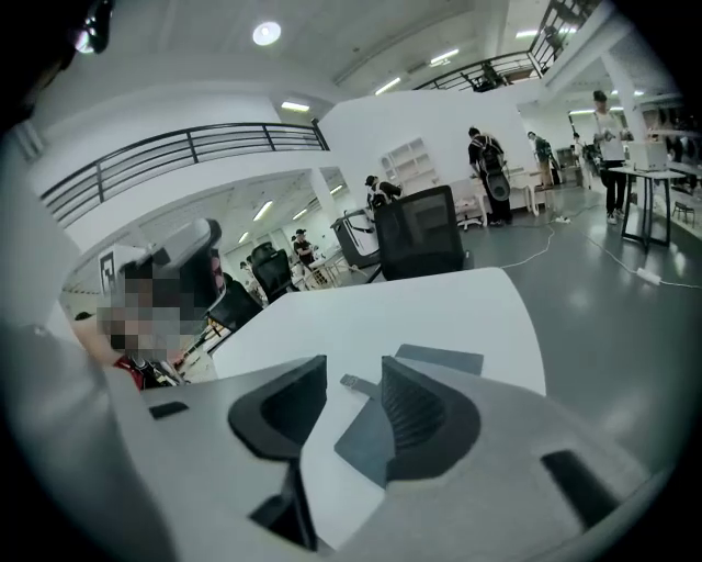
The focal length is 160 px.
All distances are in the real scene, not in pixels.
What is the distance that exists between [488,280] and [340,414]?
44.1 cm

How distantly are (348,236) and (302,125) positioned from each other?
326.7 centimetres

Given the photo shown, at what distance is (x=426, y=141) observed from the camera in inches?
97.88

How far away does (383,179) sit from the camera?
3343 millimetres

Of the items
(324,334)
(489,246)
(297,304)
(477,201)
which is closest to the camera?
(324,334)

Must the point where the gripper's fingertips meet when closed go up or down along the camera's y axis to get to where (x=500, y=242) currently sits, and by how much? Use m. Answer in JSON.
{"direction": "up", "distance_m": 0.513}

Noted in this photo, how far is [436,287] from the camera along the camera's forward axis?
0.44 metres

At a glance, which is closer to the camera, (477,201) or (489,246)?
(489,246)

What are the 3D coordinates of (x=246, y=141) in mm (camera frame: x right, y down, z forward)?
(-2068, -2611, 2328)

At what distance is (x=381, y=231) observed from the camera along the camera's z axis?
1.02 metres

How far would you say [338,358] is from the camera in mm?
372

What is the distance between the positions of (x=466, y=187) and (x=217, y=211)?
16.844 ft

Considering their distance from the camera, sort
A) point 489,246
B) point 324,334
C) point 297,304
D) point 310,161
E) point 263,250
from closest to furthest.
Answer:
1. point 324,334
2. point 297,304
3. point 263,250
4. point 489,246
5. point 310,161

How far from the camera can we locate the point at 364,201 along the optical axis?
3.90 metres

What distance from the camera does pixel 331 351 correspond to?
40.2cm

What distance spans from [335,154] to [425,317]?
4667 mm

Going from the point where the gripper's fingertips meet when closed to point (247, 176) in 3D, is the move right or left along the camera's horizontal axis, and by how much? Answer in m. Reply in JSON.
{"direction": "left", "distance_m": 1.740}

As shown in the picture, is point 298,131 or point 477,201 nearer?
point 477,201

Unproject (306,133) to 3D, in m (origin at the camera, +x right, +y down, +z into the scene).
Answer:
(-1.184, -3.636, 3.358)

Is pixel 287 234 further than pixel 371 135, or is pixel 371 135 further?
pixel 287 234

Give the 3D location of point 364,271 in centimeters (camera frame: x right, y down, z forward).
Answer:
(22.5, -7.8, 313.8)

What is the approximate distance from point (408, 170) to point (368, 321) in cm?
352.8

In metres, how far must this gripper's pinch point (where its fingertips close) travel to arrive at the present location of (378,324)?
0.33

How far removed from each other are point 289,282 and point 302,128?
424.2cm

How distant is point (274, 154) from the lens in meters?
2.56

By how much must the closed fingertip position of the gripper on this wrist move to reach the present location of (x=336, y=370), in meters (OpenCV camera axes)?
(-0.031, 0.159, 0.232)

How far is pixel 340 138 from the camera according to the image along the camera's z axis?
335.8 cm
